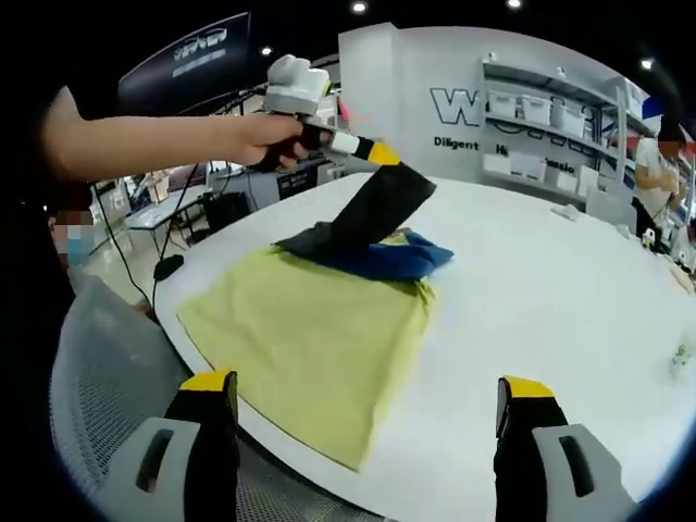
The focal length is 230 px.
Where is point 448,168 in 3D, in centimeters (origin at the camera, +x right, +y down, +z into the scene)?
(104.7, -123.1, 238.1)

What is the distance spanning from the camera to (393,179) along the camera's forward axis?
0.289 metres

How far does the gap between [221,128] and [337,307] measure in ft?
0.867

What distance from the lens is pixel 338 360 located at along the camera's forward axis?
0.233 m

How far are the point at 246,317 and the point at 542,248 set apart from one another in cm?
61.5

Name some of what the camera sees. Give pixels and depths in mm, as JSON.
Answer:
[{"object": "table", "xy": [544, 305], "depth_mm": 268}, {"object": "dark garment", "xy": [375, 223], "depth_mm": 344}, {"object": "flat yellow template", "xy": [305, 337], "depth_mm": 263}]

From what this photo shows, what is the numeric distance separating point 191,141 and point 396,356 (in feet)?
1.030

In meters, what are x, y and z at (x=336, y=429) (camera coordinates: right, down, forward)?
(-0.021, 0.139, 0.167)

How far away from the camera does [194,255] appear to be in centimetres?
49.9

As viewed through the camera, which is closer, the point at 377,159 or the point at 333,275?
the point at 377,159

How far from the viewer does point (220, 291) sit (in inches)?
13.63

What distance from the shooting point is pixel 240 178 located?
2.262 m

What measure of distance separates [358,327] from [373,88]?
9.329ft

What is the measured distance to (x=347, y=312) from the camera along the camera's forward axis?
29.6 cm

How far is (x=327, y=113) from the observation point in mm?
3066

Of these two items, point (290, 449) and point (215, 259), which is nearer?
point (290, 449)

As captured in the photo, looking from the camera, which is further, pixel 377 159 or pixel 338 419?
pixel 377 159

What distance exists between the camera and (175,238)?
286.5cm
